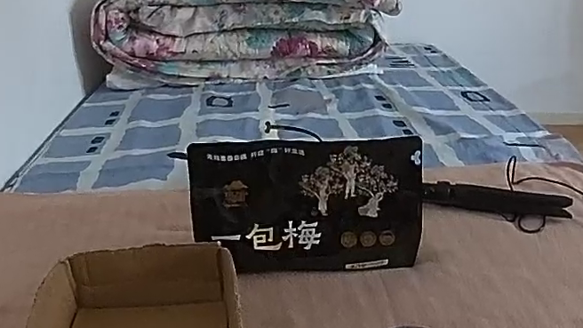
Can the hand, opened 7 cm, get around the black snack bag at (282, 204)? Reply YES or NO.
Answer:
NO
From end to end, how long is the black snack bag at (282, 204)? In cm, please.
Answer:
23.4 cm
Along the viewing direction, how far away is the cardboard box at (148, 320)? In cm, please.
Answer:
49.8 cm
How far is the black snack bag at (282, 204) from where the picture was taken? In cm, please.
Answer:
55.1 cm
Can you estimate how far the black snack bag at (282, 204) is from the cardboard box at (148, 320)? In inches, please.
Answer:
6.9 in
